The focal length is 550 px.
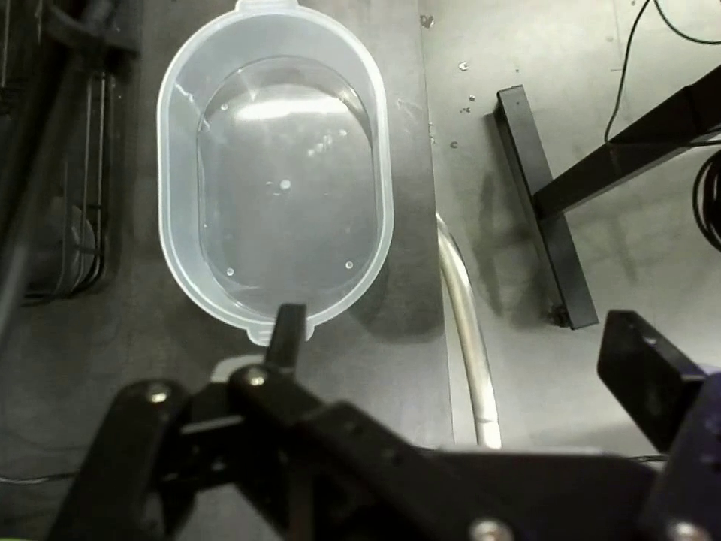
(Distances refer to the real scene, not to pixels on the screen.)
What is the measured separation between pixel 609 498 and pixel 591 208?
1486 mm

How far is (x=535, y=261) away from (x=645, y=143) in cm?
62.1

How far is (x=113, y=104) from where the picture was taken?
48.6cm

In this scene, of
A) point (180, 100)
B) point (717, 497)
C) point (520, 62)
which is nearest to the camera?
point (717, 497)

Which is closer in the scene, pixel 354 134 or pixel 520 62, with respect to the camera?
pixel 354 134

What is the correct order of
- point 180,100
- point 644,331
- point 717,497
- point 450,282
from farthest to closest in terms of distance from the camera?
point 450,282 > point 180,100 > point 644,331 > point 717,497

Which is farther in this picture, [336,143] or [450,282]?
[450,282]

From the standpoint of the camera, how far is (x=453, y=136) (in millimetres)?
1453

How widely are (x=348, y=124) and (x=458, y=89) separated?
1068 mm

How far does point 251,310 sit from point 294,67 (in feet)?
0.711

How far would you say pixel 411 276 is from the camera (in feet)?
1.588

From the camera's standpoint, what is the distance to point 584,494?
0.087 m

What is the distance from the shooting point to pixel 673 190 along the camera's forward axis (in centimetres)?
145.0

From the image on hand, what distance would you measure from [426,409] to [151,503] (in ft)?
1.322

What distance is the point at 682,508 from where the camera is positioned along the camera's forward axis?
73 mm

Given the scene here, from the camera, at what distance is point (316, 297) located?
474 millimetres

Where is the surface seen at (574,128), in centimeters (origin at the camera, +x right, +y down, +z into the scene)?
(56.2, -37.5, 145.5)

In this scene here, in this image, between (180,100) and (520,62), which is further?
(520,62)

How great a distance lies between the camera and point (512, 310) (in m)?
1.414

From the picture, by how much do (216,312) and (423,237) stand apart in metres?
0.192

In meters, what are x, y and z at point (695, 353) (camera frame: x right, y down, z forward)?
(0.851, 0.212, 1.407)

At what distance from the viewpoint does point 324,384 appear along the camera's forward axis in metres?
0.471

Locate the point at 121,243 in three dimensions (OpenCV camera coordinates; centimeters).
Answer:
(-21.3, -2.4, 49.0)
